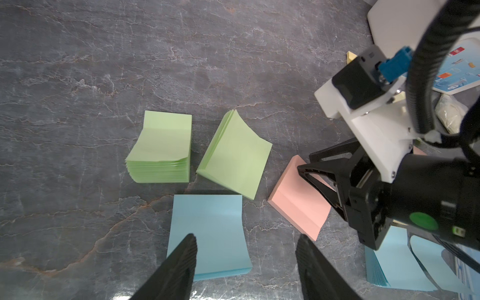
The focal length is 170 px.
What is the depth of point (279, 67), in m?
0.285
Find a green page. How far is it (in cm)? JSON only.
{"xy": [234, 168], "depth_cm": 19.6}
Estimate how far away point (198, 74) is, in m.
0.233
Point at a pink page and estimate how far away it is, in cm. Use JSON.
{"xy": [299, 202], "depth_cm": 22.2}
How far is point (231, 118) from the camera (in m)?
0.192
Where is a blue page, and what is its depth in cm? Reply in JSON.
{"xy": [207, 216], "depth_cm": 18.2}
